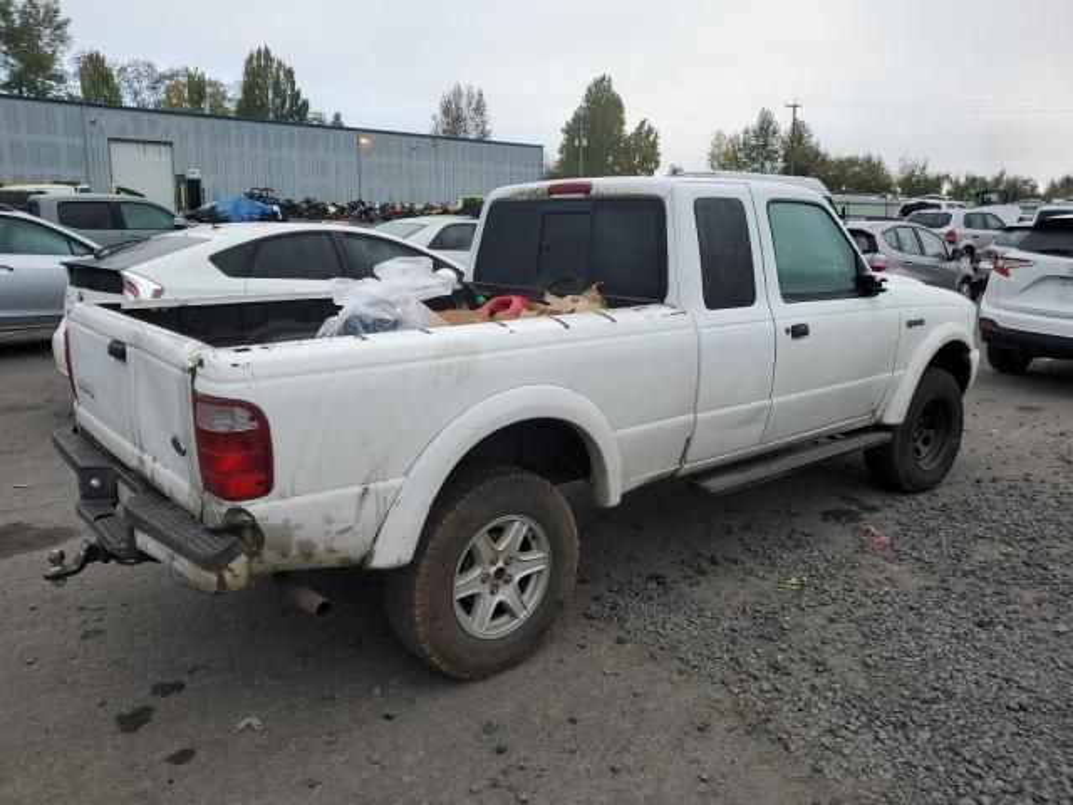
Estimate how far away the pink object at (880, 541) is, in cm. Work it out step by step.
Edges: (864, 533), (892, 551)
Physical size ≈ 18.4 cm
Apparent size = √((892 - 864)² + (551 - 533)²) = 33 px
Focal length ≈ 860 px
Depth = focal length × physical size / apparent size = 860 × 18.4 / 33 = 479.5 cm
